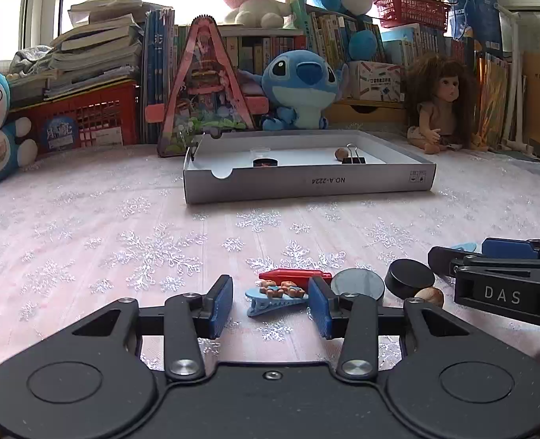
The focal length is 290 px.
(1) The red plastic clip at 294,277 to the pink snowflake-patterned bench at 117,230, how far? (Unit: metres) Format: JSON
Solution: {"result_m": 0.170}
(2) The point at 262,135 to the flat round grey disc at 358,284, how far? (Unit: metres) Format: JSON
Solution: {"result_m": 0.380}
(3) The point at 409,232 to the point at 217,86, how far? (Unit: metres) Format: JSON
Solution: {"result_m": 0.400}
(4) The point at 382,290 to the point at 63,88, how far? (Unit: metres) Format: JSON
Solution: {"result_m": 0.639}
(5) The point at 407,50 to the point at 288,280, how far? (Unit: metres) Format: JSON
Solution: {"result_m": 0.705}
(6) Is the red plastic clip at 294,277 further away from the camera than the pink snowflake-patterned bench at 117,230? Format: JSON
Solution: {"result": false}
